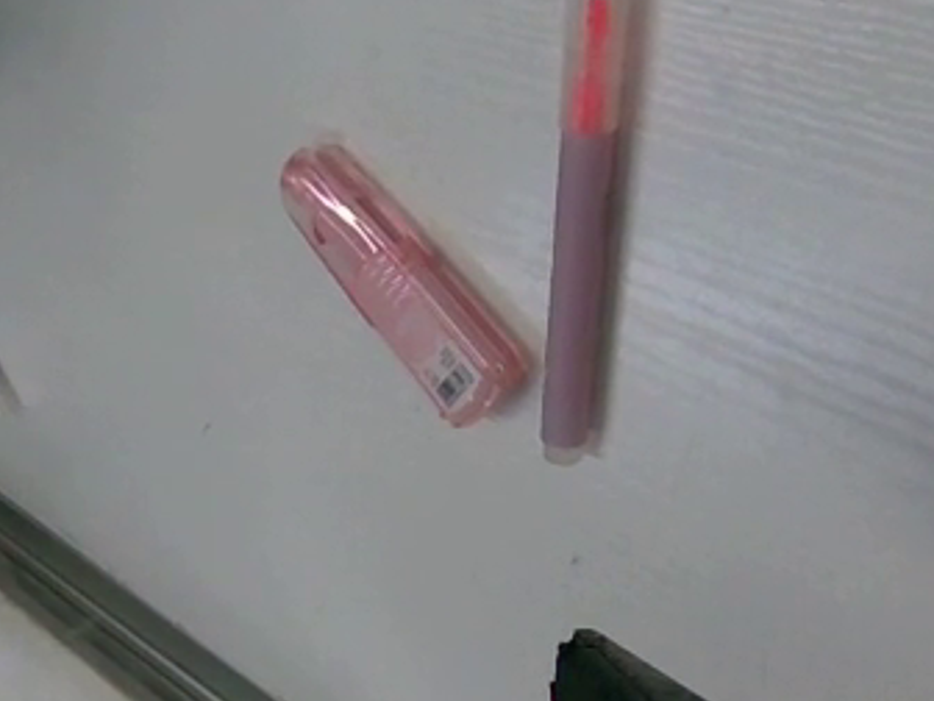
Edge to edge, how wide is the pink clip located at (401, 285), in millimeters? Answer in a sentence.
The width of the pink clip located at (401, 285) is 26 millimeters.
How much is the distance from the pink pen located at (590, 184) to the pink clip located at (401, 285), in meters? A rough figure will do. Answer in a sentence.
The direct distance between the pink pen located at (590, 184) and the pink clip located at (401, 285) works out to 0.06 meters.
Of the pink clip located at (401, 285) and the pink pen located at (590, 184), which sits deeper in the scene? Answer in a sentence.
Depth comparison of the pink clip located at (401, 285) and the pink pen located at (590, 184): the farther is the pink clip.
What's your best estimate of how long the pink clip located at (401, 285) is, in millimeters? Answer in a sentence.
At its longest, the pink clip located at (401, 285) measures roughly 85 millimeters.
